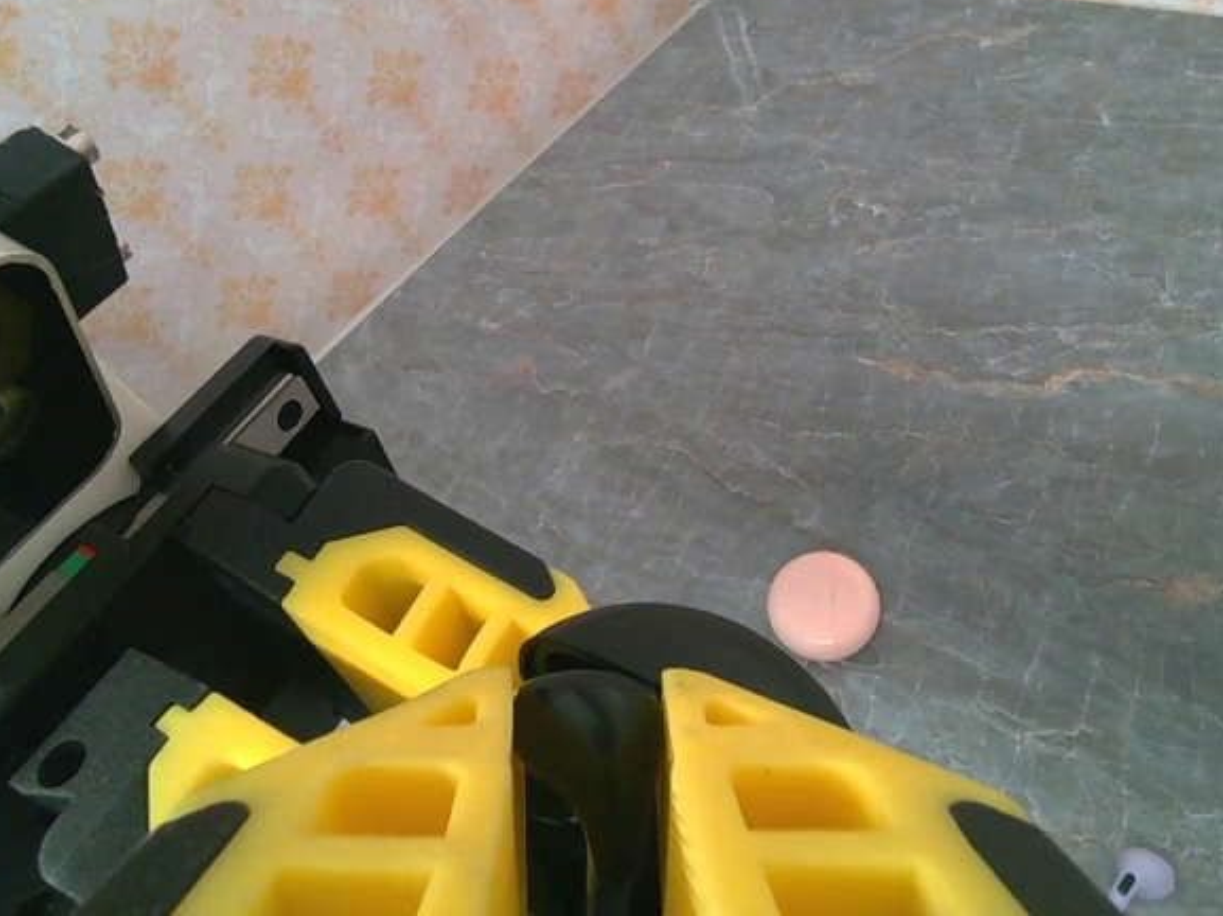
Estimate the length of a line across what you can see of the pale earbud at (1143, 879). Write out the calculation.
Real size ≈ 1.9 cm
Endpoints: (1115, 879), (1175, 879)
Size in the image = 1175 − 1115 = 60 px
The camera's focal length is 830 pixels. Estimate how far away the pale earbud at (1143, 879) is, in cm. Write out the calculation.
Distance = focal length × real size / size in the image = 830 × 1.9 / 60 = 26.3 cm
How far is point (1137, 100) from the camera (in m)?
0.484
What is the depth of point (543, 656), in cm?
10.4
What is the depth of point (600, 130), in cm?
68.9
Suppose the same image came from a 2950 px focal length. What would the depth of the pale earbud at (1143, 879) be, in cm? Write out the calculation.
Distance = focal length × real size / size in the image = 2950 × 1.9 / 60 = 93.4 cm
